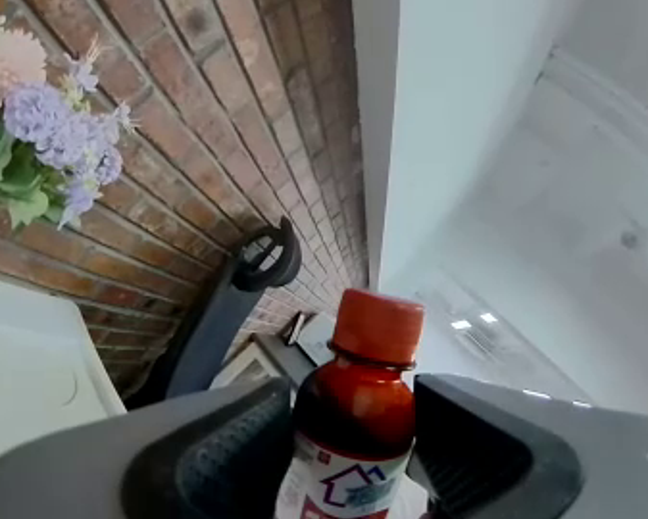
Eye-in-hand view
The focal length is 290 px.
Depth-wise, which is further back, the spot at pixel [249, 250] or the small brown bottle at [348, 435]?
the spot at pixel [249, 250]
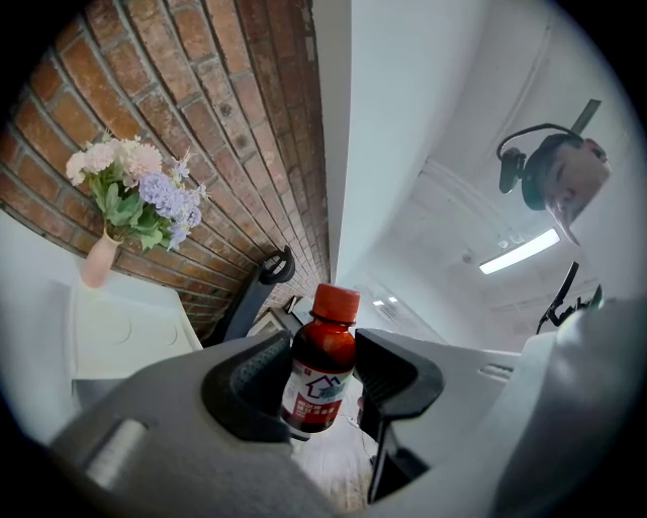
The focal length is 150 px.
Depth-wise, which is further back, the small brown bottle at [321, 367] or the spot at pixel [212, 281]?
the spot at pixel [212, 281]
